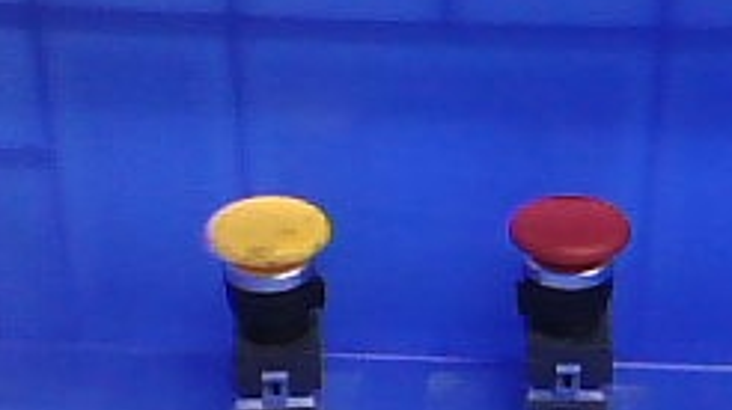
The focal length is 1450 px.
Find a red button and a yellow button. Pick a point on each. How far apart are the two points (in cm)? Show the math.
Red button: at (569, 236), depth ~ 43.2 cm
Yellow button: at (272, 230), depth ~ 42.8 cm
Offset in the image plane ~ 8.8 cm
Depth offset = 43.2 - 42.8 = 0.4 cm
Distance = sqrt(offset in the image plane**2 + depth offset**2) = sqrt(8.8**2 + 0.4**2) = 8.8 cm
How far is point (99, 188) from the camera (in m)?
0.47
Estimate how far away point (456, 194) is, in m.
0.47
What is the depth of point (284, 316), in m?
0.43
